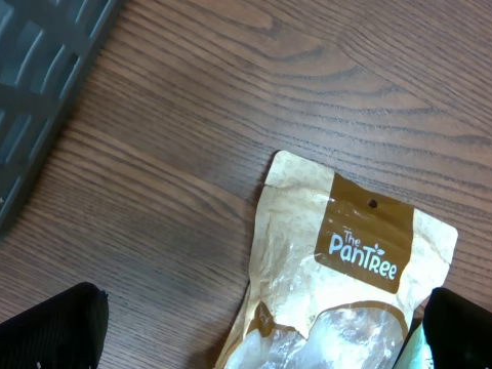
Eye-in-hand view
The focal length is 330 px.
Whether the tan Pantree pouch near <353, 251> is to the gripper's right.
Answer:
yes
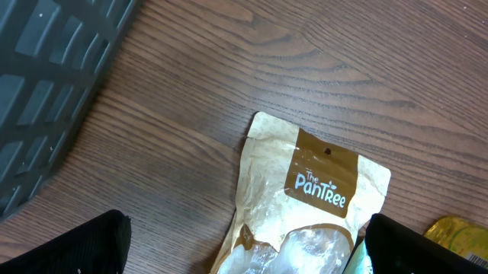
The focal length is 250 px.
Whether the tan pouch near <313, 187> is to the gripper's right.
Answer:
yes
